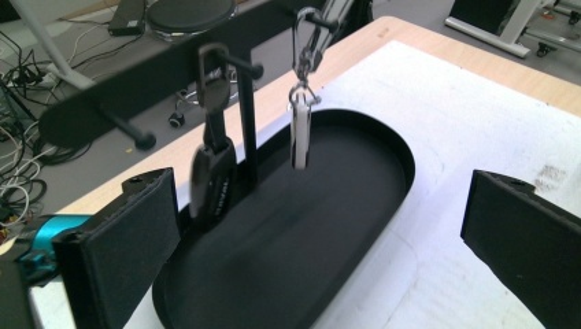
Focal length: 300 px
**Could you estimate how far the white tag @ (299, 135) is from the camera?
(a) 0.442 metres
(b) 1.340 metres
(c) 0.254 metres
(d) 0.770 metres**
c

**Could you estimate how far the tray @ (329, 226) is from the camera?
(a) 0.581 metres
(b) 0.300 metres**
b

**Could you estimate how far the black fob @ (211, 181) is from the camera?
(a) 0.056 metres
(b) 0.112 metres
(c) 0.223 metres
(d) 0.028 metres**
c

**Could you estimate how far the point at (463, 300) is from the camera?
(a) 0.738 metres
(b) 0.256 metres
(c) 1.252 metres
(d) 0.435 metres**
b

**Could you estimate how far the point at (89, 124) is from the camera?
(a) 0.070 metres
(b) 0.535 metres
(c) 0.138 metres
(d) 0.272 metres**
c

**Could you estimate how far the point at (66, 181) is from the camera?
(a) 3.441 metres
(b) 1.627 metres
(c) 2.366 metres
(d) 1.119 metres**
d

